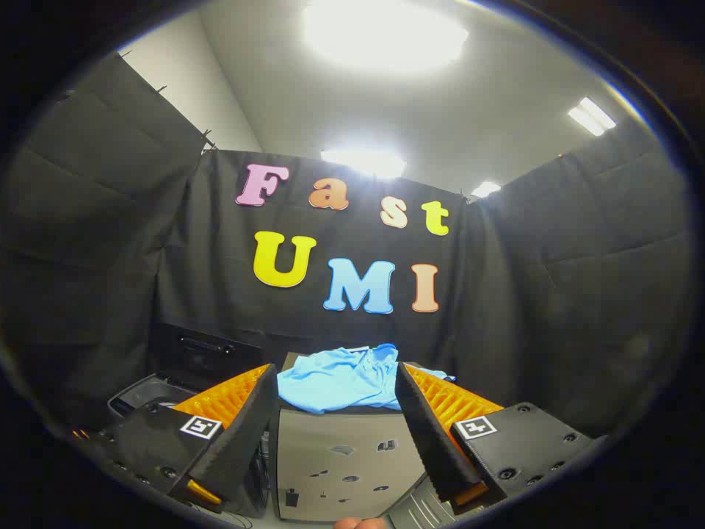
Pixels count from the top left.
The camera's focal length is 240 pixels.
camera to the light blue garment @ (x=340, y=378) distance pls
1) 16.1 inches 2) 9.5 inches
1

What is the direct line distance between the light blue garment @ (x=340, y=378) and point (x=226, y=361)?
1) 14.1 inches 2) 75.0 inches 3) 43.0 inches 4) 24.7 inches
1

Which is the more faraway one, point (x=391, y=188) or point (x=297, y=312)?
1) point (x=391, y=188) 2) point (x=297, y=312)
1

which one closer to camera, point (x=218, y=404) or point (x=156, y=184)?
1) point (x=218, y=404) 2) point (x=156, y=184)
1

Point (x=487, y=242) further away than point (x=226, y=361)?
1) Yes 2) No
1

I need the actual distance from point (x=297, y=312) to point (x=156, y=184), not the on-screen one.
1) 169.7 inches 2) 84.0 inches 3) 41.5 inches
3

